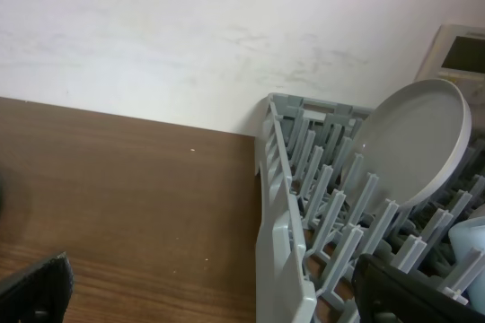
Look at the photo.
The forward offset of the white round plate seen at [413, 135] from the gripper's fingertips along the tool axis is 11in.
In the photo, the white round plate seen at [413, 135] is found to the right of the gripper.
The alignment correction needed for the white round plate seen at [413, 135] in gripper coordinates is 10in right and 2in down.
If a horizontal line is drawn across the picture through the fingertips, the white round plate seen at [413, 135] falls above it.
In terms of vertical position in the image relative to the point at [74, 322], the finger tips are further up.
